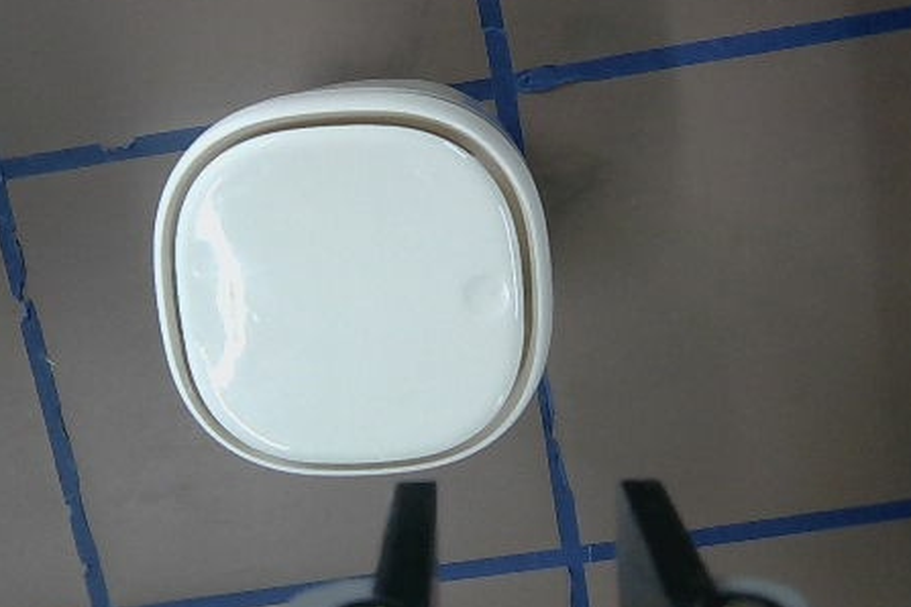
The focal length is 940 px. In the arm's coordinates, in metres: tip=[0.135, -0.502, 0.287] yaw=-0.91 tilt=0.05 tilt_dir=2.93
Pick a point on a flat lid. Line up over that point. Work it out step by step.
Flat lid: at (353, 312)
Spot straight below the gripper: (512, 320)
Gap right in the image ≈ -0.052 m
Gap up in the image ≈ 0.003 m
Image right, in the arm's axes = (cos(yaw), sin(yaw)) = (cos(-0.91), sin(-0.91)) = (0.614, -0.790)
Image up, in the arm's axes = (-sin(yaw), cos(yaw)) = (0.790, 0.614)
Move = gap right · image right + gap up · image up = -0.052 · (0.614, -0.790) + 0.003 · (0.790, 0.614) = (-0.030, 0.043) m
Target = tip + move = (0.135, -0.502) + (-0.030, 0.043) = (0.105, -0.459) m
Distance to move = √((-0.030)² + 0.043²) = 0.052 m
Already lined up (within 0.02 m)? 0.052 ≥ 0.02, so no
